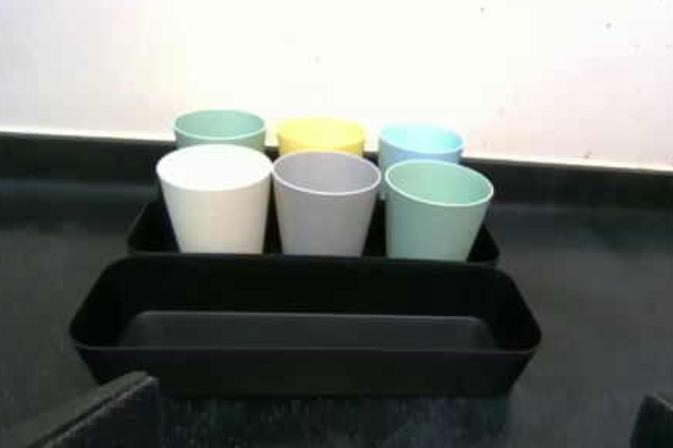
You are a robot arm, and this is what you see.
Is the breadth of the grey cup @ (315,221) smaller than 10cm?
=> Yes.
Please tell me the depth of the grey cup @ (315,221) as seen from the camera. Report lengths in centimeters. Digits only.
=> 32.6
